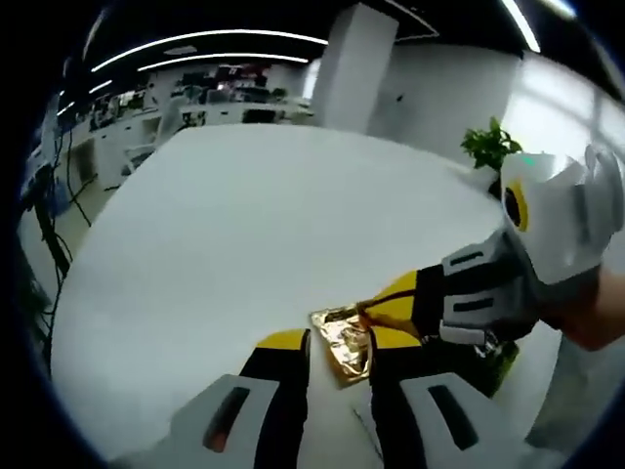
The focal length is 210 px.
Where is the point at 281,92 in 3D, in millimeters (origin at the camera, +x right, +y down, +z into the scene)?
(-1350, -3904, 4293)

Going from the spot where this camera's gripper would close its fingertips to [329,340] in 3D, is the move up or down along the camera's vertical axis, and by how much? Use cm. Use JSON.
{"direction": "down", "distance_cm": 2.4}

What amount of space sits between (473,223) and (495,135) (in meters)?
0.739

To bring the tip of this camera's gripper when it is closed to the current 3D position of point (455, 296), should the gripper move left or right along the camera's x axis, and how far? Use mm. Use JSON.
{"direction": "right", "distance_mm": 81}

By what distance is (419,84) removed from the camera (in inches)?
86.10

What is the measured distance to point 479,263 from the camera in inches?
4.69

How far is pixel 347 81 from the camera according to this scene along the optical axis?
2.050 metres

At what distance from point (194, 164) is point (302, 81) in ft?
18.813

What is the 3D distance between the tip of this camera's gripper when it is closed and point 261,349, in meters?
0.054

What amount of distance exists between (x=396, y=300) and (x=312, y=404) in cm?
9.5

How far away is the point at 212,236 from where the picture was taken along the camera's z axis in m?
0.199

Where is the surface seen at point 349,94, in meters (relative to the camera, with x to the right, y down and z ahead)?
(0.209, -1.908, 2.199)

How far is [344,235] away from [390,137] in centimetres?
325.8

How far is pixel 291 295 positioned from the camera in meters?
0.168

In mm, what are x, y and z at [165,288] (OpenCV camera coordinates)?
(-148, 42, 135)

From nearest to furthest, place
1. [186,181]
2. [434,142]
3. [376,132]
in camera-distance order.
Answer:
[186,181] < [434,142] < [376,132]

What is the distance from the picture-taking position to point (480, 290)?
4.12 inches

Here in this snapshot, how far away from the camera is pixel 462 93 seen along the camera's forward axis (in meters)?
1.725

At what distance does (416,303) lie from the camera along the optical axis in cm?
13.1

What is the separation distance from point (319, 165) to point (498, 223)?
1.781 ft

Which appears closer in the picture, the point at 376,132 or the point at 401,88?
the point at 401,88

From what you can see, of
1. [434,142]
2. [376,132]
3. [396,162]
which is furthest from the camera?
[376,132]

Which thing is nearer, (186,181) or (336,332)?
(336,332)

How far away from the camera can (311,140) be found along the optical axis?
0.655 m

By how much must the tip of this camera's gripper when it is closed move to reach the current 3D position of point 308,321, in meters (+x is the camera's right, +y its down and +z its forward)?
(-0.017, 0.012, 0.027)

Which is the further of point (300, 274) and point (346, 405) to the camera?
point (300, 274)

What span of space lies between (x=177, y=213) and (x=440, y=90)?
3125 mm
